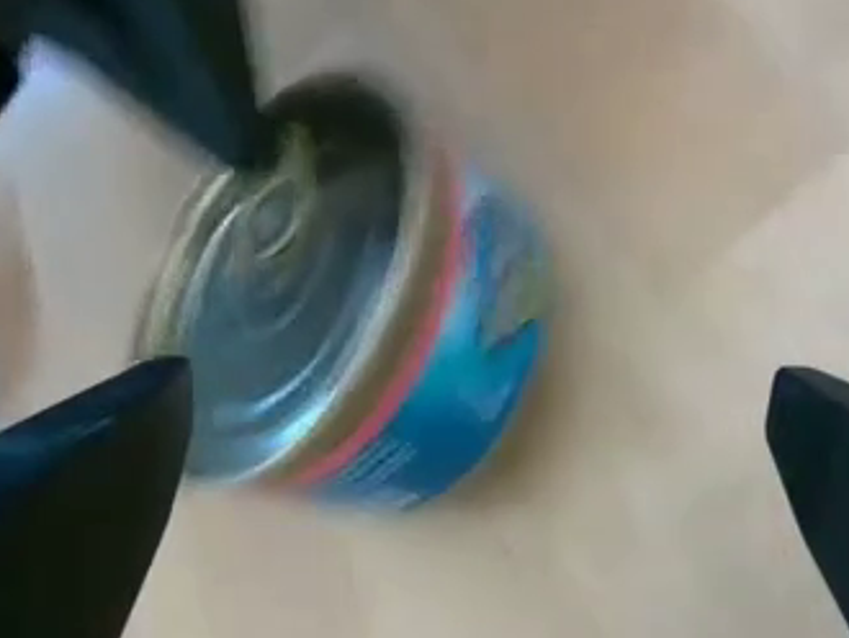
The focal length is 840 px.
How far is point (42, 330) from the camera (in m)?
0.30
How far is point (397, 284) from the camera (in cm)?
13.8
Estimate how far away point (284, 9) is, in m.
0.26
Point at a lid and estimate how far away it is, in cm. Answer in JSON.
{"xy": [281, 261], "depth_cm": 16.4}
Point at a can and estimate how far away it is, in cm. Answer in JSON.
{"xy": [351, 289], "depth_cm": 14.7}
